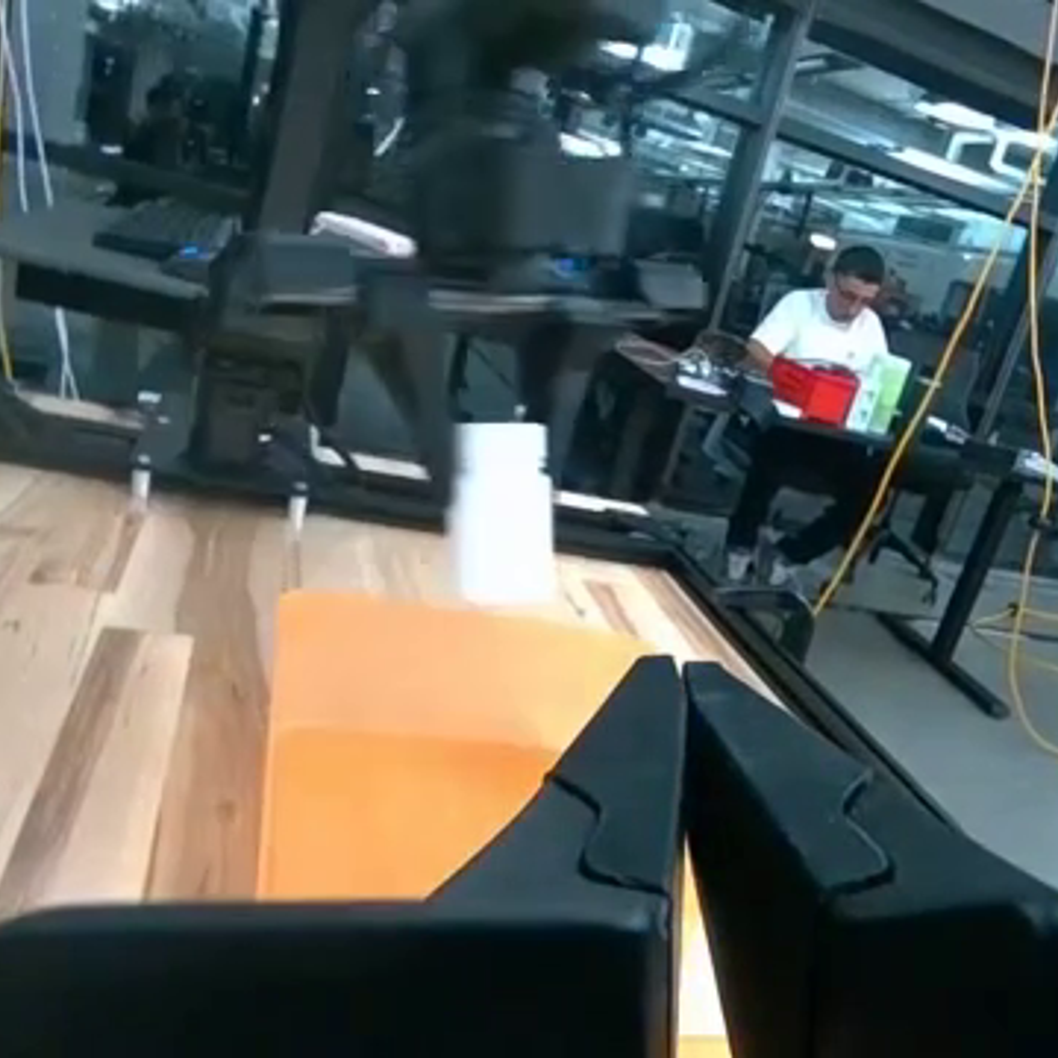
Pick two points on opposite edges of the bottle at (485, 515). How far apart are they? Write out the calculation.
Physical size ≈ 4.1 cm
Opposite edges: (450, 517), (550, 513)
Size in pixels = sqrt((550 - 450)^2 + (517 - 513)^2) = 100 px
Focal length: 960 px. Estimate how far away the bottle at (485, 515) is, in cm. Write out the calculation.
Distance from the camera = focal length * physical size / size in pixels = 960 * 4.1 / 100 = 39.4 cm
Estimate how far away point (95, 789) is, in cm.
37.2
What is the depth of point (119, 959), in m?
0.035
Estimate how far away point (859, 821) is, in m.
0.068
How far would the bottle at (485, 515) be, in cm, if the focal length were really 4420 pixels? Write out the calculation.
Distance from the camera = focal length * physical size / size in pixels = 4420 * 4.1 / 100 = 181.2 cm
